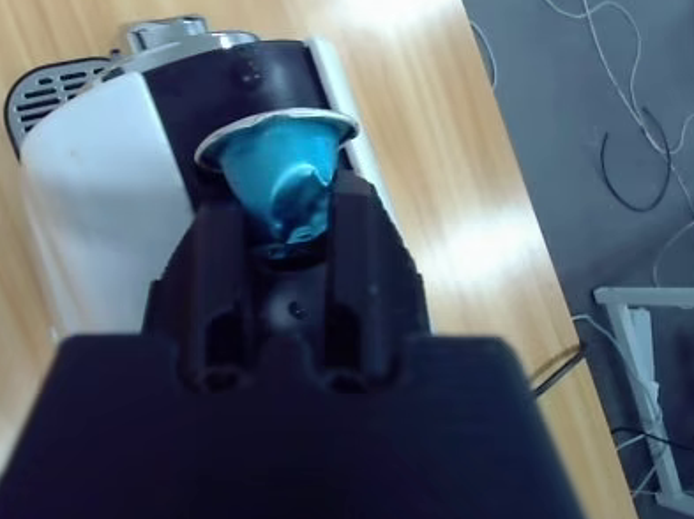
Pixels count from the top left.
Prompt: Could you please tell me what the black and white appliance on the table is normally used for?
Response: It is normally used for making coffee.

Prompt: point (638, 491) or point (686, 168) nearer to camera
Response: point (638, 491)

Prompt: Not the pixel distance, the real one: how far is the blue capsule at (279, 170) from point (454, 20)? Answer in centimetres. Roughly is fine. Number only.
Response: 43

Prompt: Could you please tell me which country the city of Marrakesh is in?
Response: Marrakesh is in Morocco.

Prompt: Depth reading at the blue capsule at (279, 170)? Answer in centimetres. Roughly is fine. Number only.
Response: 11

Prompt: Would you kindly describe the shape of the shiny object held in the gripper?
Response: It is shaped like a small tapered cup with a wide, round rim.

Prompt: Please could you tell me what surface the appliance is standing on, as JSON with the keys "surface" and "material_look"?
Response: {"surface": "table", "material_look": "light wood grain"}

